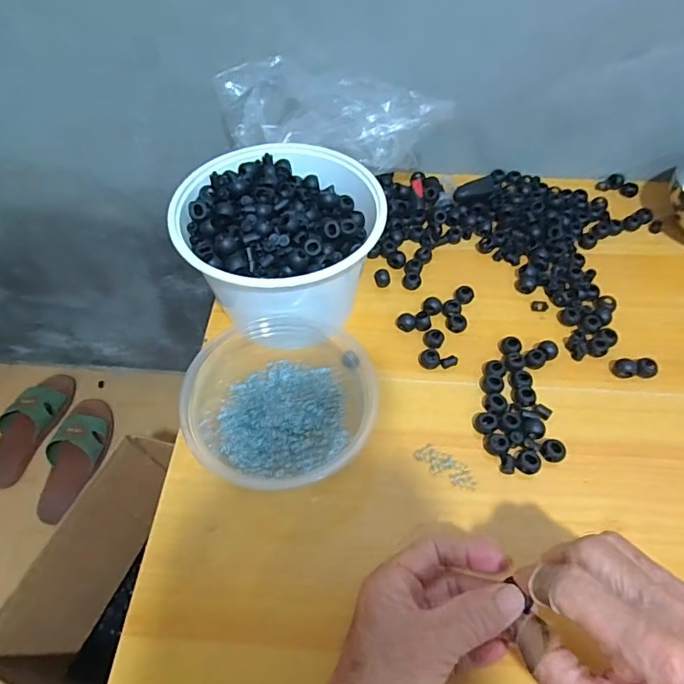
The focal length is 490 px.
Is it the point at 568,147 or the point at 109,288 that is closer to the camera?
the point at 568,147

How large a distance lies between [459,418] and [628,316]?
8.16 inches

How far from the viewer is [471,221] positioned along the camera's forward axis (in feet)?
1.747

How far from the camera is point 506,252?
512 mm

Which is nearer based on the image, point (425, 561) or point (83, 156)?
point (425, 561)

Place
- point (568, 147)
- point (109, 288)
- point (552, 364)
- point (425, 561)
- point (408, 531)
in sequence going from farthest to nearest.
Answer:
point (109, 288) → point (568, 147) → point (552, 364) → point (408, 531) → point (425, 561)

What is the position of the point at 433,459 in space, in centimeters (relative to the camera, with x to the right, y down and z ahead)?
(7.1, 9.2, 38.5)

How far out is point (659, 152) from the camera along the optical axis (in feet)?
1.835

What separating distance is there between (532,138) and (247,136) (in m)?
0.315

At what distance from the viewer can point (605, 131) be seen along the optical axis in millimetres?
536

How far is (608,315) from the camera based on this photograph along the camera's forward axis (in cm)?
45.4

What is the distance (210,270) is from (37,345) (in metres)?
0.827

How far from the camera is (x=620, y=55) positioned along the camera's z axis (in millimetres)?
476

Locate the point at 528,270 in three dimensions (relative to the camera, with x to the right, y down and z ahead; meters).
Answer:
(0.184, -0.071, 0.487)

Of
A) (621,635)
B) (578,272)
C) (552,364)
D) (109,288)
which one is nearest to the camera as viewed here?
(621,635)

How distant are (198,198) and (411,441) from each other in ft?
0.869

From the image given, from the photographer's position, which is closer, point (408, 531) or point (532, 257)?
point (408, 531)

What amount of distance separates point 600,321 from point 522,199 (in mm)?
164

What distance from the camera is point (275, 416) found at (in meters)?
0.383

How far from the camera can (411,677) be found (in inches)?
9.20

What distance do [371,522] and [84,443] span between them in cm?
70.7

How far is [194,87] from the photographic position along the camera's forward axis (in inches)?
21.73

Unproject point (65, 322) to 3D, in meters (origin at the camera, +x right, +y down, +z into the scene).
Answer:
(-0.511, -0.036, 0.911)
